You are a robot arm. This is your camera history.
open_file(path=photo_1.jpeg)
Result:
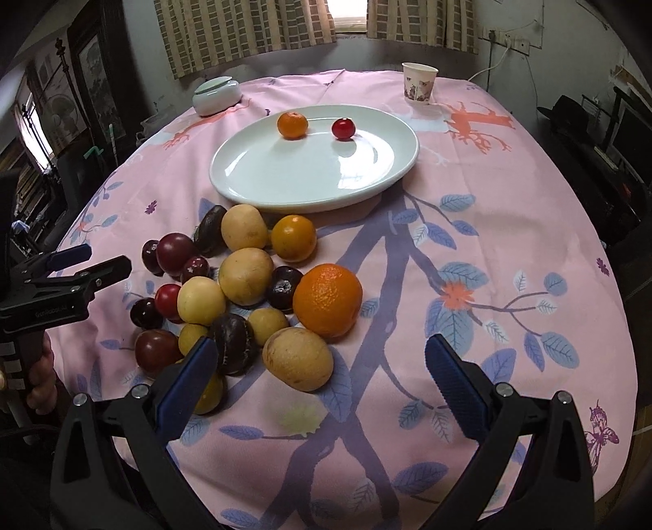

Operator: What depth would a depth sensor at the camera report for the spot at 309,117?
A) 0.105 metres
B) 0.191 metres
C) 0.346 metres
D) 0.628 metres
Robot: C
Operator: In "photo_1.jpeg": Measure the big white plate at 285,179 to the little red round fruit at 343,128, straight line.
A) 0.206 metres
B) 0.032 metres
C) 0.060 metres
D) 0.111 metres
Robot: D
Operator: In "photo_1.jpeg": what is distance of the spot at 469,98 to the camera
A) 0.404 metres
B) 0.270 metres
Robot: A
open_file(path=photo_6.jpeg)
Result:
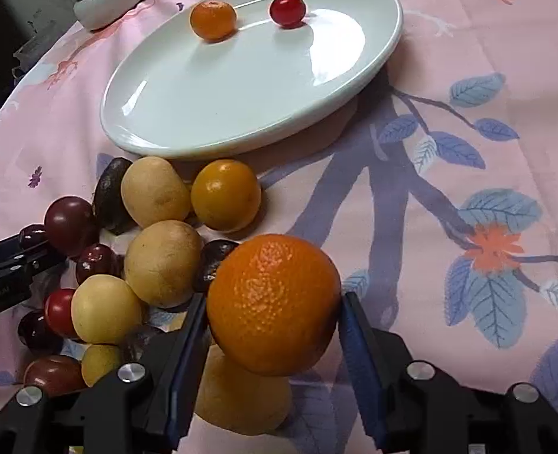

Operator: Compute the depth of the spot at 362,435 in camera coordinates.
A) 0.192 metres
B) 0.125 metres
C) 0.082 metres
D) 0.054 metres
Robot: B
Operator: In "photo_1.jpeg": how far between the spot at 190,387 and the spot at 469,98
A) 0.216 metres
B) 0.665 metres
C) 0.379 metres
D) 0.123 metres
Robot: B
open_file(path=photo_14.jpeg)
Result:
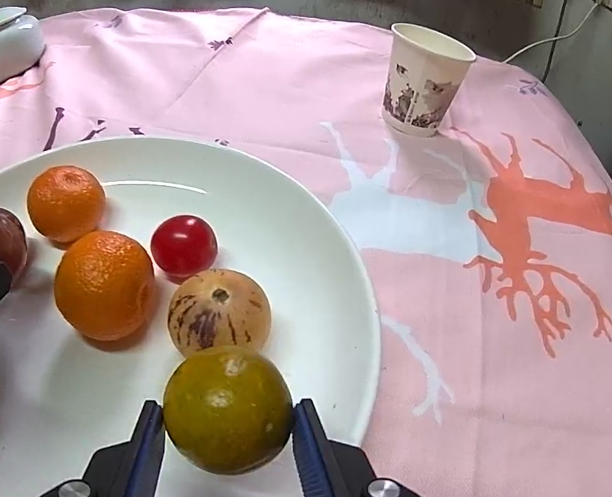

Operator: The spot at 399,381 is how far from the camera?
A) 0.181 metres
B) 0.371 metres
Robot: A
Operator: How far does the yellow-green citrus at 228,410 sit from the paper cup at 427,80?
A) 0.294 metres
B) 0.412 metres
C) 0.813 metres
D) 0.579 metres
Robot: A
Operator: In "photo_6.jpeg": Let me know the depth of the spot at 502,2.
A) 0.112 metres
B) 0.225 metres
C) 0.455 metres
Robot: B
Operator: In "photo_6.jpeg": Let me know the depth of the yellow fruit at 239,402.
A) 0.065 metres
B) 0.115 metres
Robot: B
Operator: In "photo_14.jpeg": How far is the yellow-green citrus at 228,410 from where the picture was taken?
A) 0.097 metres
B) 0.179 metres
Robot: A
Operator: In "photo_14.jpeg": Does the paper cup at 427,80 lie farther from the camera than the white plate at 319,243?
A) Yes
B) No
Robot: A
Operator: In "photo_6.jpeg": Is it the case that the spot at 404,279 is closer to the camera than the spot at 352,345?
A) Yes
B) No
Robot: B
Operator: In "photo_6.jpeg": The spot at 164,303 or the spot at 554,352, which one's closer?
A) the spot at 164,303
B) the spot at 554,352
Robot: B
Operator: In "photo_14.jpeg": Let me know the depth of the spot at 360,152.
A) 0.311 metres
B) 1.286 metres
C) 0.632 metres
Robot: A
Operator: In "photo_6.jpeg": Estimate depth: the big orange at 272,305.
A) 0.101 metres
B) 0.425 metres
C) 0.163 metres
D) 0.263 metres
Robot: A
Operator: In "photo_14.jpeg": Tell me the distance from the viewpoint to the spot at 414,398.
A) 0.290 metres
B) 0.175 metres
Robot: B
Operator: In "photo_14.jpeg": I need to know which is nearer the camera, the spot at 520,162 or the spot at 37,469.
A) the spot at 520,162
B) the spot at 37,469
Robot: B
